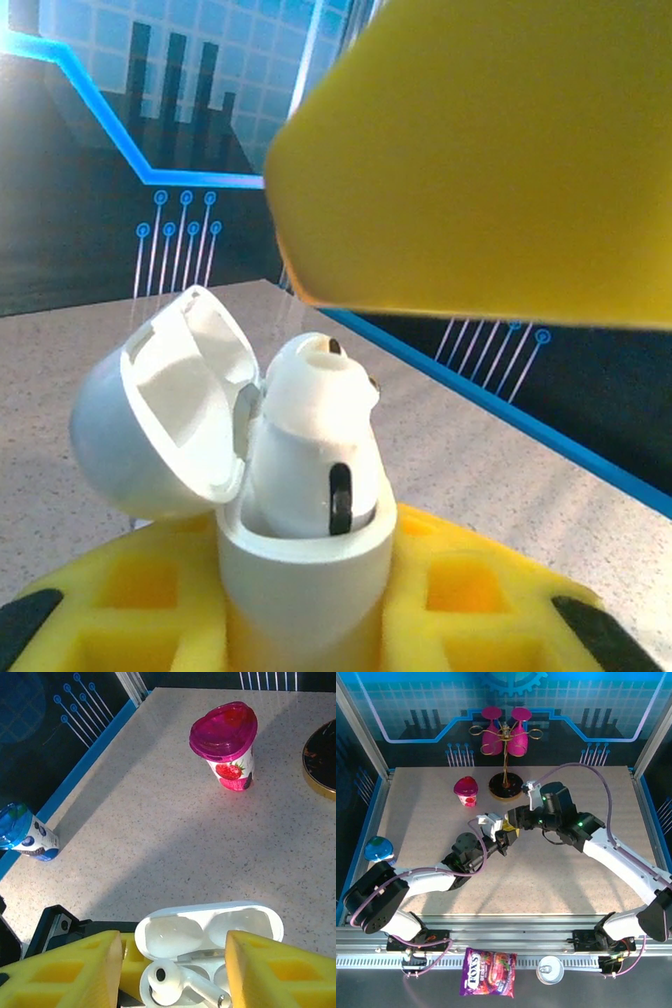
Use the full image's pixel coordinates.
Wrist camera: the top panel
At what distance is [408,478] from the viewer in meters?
0.488

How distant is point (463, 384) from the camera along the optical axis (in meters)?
0.719

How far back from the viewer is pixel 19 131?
0.467 metres

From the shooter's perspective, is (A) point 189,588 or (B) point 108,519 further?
(B) point 108,519

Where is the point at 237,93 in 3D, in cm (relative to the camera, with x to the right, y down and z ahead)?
(-11.6, -28.5, 63.0)

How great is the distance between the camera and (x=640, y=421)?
2.012 feet

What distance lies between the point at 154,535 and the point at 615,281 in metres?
0.061

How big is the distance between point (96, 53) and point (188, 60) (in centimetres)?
10.5

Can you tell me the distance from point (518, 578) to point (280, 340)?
0.600 meters

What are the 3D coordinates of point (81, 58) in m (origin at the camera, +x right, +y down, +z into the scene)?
(-0.232, -0.255, 0.479)

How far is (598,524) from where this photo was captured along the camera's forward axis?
50.8 centimetres

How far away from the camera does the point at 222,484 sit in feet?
0.194

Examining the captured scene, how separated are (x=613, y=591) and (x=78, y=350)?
0.507 metres

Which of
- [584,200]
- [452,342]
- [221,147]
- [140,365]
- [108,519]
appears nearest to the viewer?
[584,200]

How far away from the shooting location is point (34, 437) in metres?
0.395

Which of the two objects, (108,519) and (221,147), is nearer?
(108,519)

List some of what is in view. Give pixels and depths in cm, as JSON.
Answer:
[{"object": "white charging case", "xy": [304, 568], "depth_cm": 5.4}]

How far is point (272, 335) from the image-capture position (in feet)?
2.170
